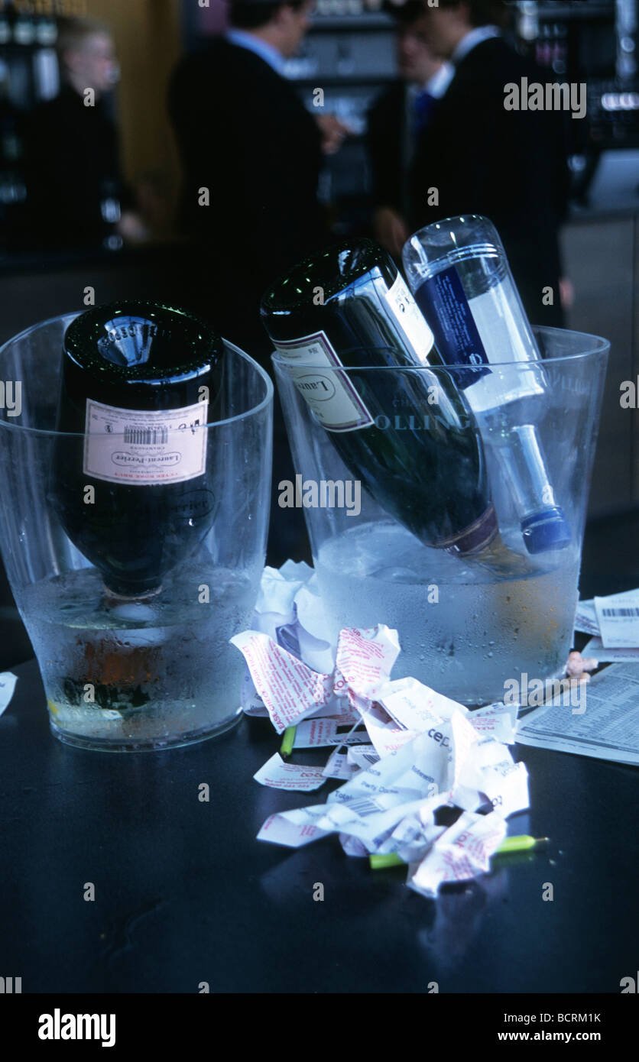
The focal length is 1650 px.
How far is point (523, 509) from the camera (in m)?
1.111
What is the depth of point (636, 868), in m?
0.926
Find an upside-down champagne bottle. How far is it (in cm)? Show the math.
Position in the image: (369, 402)
Edge pixels: (309, 258), (497, 567)
Span in pixels = √((497 - 309)² + (567 - 258)²) = 362 px
Real span ≈ 23.5 cm
Distance from the camera = focal length × real span / span in pixels = 1650 × 23.5 / 362 = 107.1 cm
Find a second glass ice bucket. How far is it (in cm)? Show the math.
Position in the image: (448, 583)
Edge pixels: (454, 367), (454, 697)
Span in pixels = 697 - 367 = 330 px
Real span ≈ 22.5 cm
Distance from the camera = focal length × real span / span in pixels = 1650 × 22.5 / 330 = 112.5 cm
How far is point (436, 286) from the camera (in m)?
1.126
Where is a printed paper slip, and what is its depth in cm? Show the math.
Position in the image: (290, 775)
Edge pixels: (256, 771), (325, 779)
Span in pixels = √((325 - 256)² + (779 - 771)²) = 69 px
Real span ≈ 4.4 cm
Distance from the camera = focal length × real span / span in pixels = 1650 × 4.4 / 69 = 105.2 cm
